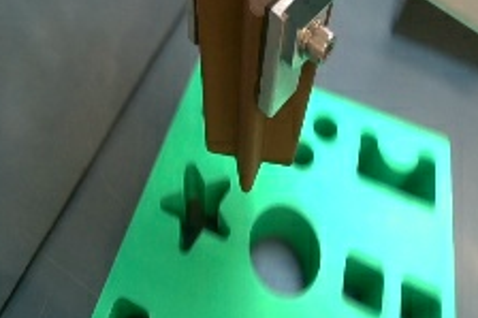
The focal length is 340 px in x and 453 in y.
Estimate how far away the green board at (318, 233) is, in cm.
25.3
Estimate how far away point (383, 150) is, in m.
0.279
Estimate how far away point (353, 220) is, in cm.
25.1
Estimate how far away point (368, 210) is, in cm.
25.5
